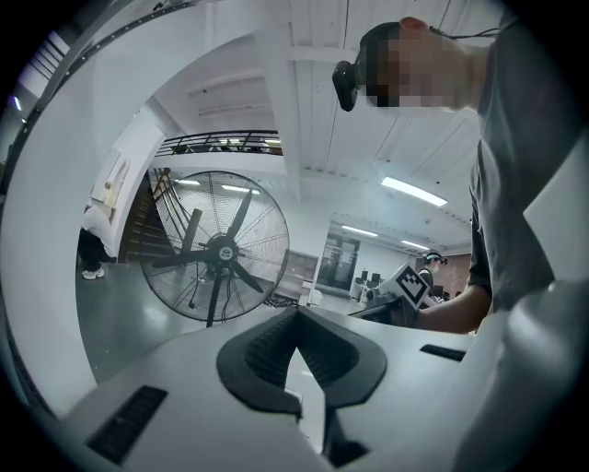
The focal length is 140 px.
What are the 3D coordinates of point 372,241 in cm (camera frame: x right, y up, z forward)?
(253.2, -21.5, 410.3)

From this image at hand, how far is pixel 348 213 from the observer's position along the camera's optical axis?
390.0 cm

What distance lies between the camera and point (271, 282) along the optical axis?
83.0 centimetres

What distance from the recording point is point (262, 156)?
2.752 meters

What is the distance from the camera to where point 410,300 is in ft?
0.539

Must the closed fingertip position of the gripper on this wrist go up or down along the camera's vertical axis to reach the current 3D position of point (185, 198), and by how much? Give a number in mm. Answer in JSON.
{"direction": "up", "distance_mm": 214}

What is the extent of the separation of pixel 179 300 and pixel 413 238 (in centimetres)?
558.0

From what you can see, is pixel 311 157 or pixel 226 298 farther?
pixel 311 157

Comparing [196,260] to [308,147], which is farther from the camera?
[308,147]

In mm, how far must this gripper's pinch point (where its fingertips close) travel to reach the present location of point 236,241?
647

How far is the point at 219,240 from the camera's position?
0.629 m

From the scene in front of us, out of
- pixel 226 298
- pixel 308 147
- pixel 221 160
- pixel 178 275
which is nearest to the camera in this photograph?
pixel 178 275

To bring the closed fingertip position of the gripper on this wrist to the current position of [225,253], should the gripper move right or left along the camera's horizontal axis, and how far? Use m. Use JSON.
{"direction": "left", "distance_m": 0.323}

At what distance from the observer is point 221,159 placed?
2857 millimetres

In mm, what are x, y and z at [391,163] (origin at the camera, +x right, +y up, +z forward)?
(1530, 1107, 1759)

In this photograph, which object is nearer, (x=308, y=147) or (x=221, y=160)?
(x=308, y=147)

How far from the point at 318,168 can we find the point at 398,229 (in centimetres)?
328.9

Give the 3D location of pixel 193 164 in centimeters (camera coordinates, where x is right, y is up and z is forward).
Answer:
(-260.2, 182.3, 292.4)

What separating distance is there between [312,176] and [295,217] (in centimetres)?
128.6

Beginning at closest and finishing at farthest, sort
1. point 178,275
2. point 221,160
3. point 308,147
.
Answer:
point 178,275
point 308,147
point 221,160

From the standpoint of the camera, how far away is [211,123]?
320.6 cm

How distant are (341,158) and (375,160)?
1.766 ft

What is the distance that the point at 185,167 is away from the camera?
2.999m

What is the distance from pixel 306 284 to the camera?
121.41 inches

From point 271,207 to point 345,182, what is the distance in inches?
90.83

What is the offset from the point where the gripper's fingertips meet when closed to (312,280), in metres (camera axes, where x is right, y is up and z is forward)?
(0.446, -1.064, 3.111)

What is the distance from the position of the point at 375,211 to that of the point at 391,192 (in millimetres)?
998
